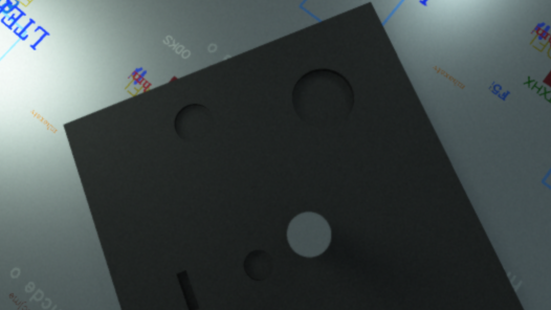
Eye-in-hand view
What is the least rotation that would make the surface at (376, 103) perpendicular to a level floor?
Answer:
approximately 90°
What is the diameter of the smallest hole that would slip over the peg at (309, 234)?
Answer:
approximately 1.8 cm
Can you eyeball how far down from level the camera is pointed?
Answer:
approximately 81°
